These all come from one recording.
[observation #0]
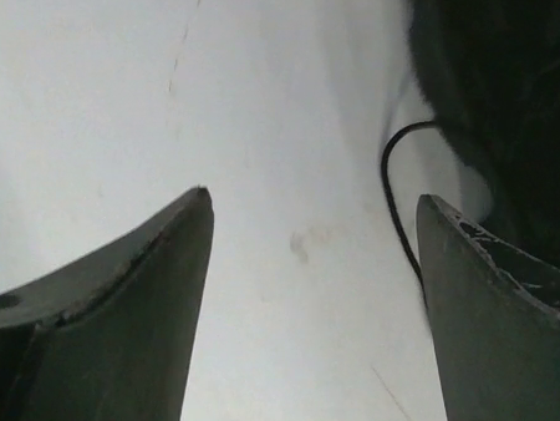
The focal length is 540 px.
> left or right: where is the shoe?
Right.
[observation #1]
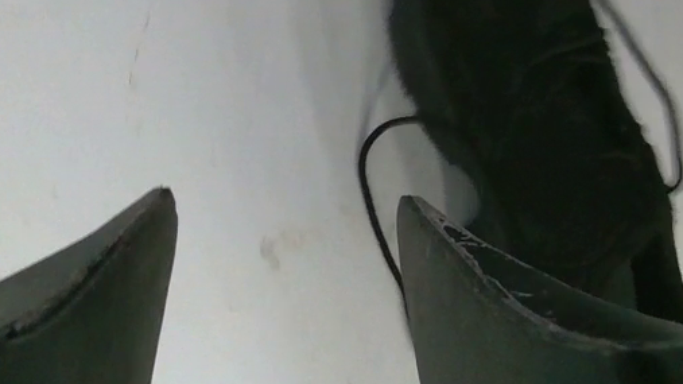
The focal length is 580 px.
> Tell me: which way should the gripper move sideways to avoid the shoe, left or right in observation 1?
Left.
